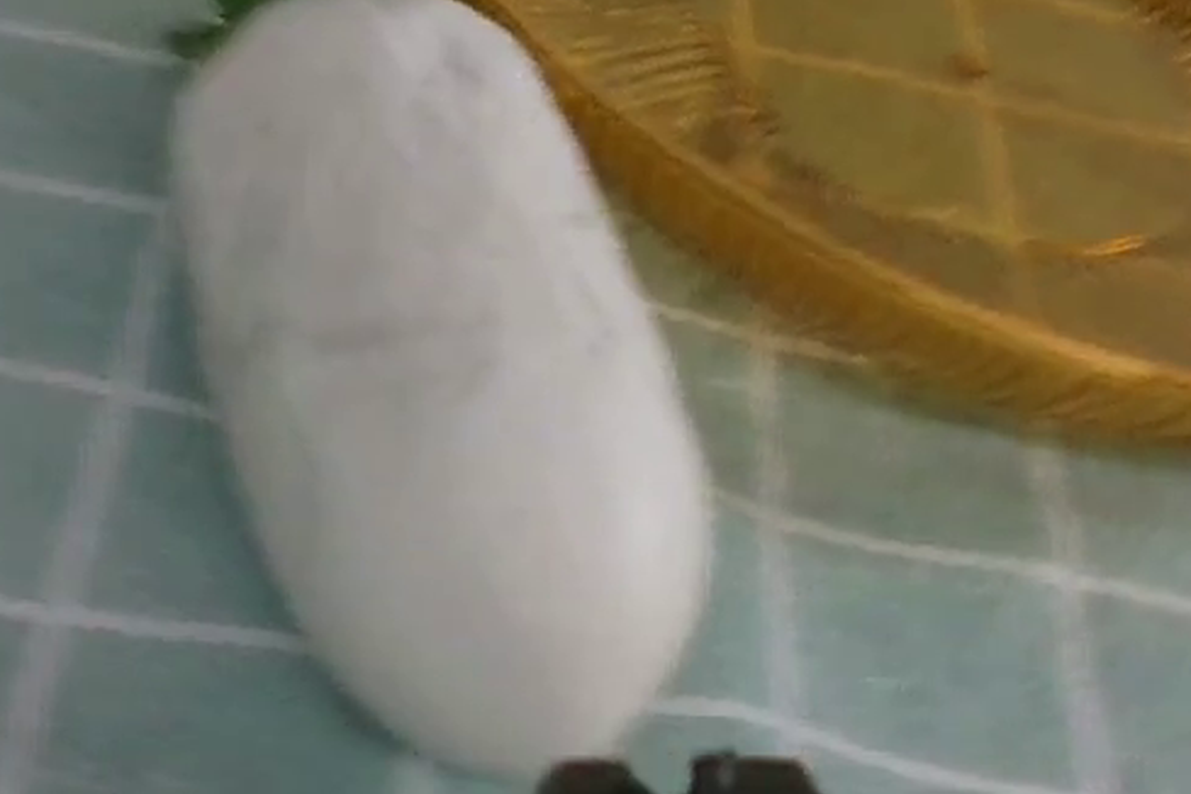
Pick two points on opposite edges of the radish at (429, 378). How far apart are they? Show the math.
Real size ≈ 5.3 cm
Opposite edges: (230, 444), (649, 307)
Size in the image = √((649 - 230)² + (444 - 307)²) = 441 px
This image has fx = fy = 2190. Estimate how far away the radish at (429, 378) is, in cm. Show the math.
Depth = focal length · real size / size in the image = 2190 · 5.3 / 441 = 26.3 cm
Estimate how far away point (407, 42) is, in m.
0.281
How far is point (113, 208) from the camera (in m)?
0.320
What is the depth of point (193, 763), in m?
0.255
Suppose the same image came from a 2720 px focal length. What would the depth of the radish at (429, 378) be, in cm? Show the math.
Depth = focal length · real size / size in the image = 2720 · 5.3 / 441 = 32.7 cm
